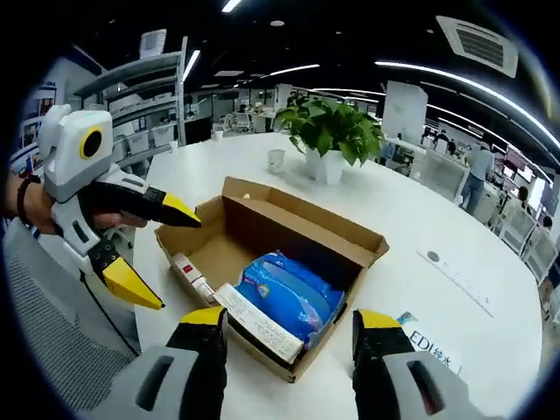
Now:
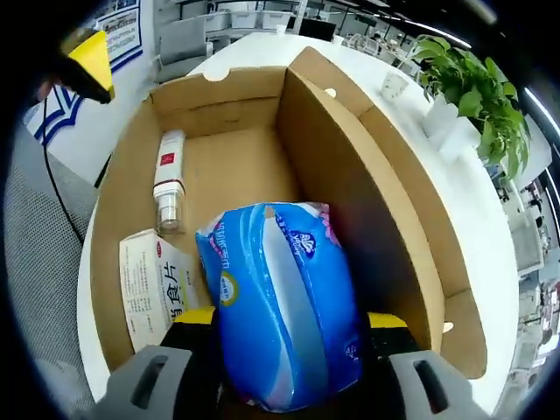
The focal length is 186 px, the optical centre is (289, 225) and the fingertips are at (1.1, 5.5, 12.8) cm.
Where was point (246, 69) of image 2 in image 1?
[202, 205]
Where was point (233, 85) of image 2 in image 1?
[201, 217]
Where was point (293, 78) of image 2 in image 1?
[227, 199]
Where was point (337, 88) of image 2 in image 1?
[249, 191]
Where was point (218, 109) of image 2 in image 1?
[197, 233]
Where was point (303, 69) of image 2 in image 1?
[229, 192]
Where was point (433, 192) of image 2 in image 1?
[326, 212]
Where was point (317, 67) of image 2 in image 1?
[235, 186]
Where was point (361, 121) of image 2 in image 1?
[270, 201]
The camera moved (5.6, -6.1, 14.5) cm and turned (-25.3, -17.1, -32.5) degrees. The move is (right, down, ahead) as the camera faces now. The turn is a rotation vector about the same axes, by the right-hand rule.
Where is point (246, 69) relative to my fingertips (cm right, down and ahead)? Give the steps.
In image 1: (202, 205)
Lens distortion: too large to triangulate
Depth by eye ≈ 13.5 cm
Right of the camera ≈ -4.4 cm
Down from the camera ≈ -15.9 cm
From the fingertips = (right, down, depth) − fingertips = (-4.4, -15.9, 13.5) − (1.1, 5.5, 12.8) = (-5.5, -21.4, 0.7) cm
Between the fingers? no
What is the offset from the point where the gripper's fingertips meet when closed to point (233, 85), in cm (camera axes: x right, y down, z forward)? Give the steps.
In image 1: (201, 217)
Lens distortion: too large to triangulate
Depth by eye ≈ 14.6 cm
Right of the camera ≈ -5.9 cm
Down from the camera ≈ -14.7 cm
From the fingertips = (right, down, depth) − fingertips = (-5.9, -14.7, 14.6) − (1.1, 5.5, 12.8) = (-7.0, -20.2, 1.8) cm
Between the fingers? no
